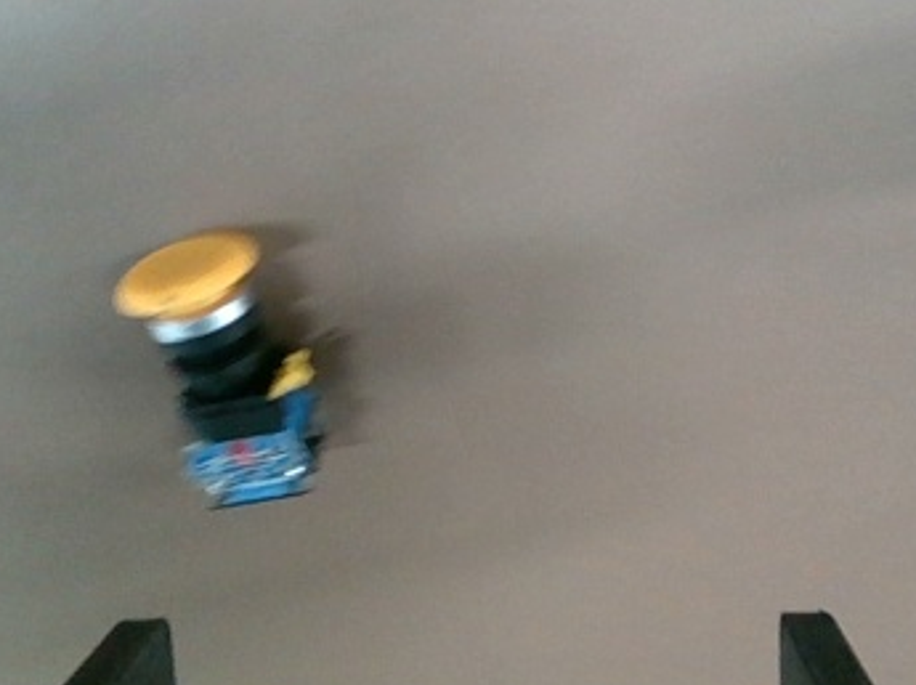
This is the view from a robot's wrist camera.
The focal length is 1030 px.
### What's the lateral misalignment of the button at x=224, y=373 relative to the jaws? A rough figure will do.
Left by 0.08 m.

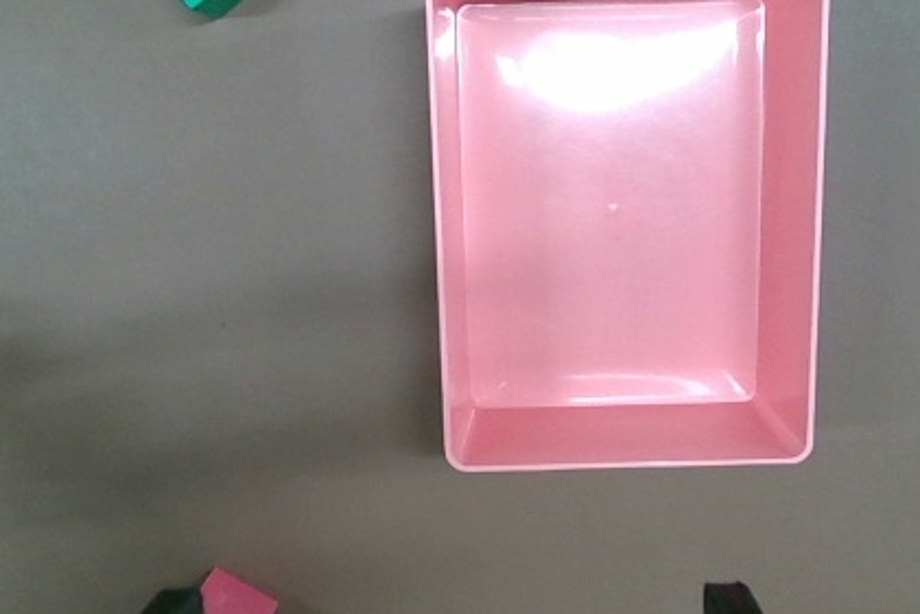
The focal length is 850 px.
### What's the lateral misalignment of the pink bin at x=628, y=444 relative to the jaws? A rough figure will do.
Right by 0.09 m.

